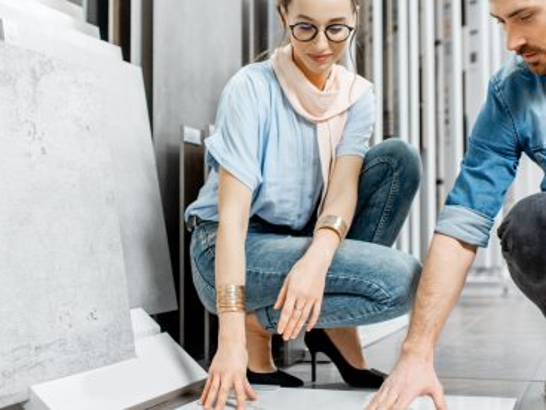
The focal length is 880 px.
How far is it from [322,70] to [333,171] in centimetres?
20

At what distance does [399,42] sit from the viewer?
12.1 feet

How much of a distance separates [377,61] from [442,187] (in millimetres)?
1145

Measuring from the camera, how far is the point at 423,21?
4.05 metres

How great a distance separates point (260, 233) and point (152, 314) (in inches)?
11.9

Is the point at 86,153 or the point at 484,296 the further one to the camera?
the point at 484,296

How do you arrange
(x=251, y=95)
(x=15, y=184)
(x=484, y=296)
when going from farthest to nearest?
1. (x=484, y=296)
2. (x=251, y=95)
3. (x=15, y=184)

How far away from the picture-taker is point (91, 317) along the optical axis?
5.14 feet

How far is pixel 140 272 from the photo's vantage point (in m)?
1.86

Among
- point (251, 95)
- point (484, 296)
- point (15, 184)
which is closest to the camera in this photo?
point (15, 184)

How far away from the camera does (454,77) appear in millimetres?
4339

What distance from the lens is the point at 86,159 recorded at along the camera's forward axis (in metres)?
1.62

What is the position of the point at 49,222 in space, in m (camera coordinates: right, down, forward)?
(-0.38, 0.03, 1.50)

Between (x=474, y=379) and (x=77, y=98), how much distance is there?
1038 mm

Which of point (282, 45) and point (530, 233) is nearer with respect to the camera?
point (530, 233)

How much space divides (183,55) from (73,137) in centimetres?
54

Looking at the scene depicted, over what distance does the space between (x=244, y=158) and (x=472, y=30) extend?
3.23 m

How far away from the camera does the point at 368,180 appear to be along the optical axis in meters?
1.85

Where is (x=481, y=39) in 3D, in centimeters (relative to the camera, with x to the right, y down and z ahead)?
(107, -85, 450)

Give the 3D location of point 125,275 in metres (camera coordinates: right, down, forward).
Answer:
(-0.28, 0.14, 1.71)

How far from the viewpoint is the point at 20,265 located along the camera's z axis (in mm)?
1418

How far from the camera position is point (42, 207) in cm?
149

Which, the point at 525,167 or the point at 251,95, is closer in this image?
the point at 251,95
